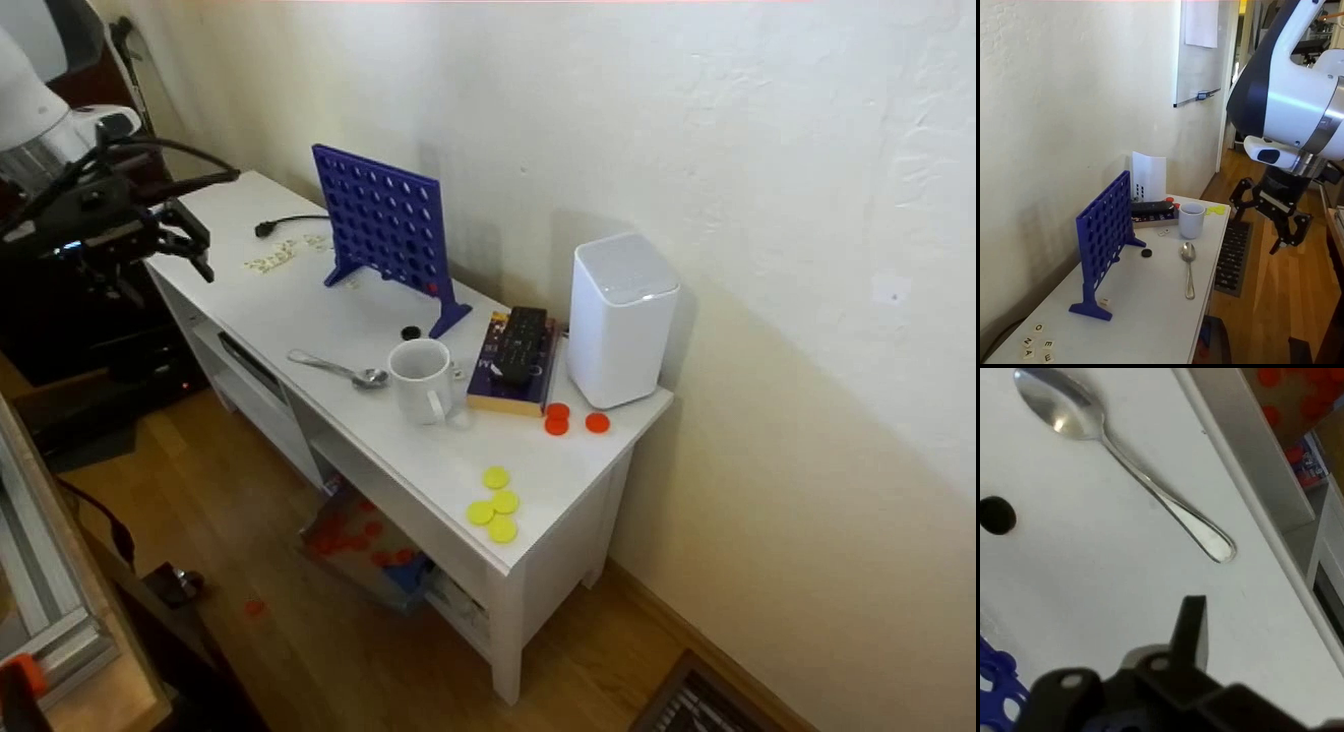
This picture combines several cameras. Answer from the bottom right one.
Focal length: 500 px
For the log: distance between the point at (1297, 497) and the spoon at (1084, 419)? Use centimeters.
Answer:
Close to 21.1 centimeters.
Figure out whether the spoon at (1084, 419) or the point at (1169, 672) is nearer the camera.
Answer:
Going with the point at (1169, 672).
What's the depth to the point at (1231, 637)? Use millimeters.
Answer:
405 millimeters.
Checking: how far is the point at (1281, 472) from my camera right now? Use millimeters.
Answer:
I'd say 449 millimeters.
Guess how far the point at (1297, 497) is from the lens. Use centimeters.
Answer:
Roughly 46.5 centimeters.
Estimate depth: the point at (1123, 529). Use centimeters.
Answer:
It's about 40.0 centimeters away.
